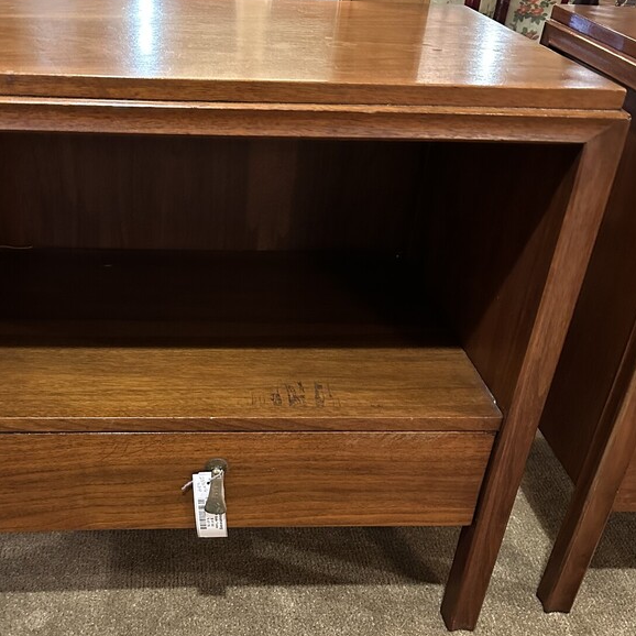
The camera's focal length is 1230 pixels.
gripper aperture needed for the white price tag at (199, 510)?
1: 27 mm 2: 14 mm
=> 1
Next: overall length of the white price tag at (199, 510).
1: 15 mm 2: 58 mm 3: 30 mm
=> 2
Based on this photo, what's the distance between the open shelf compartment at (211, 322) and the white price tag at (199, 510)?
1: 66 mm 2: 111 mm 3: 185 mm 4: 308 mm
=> 3
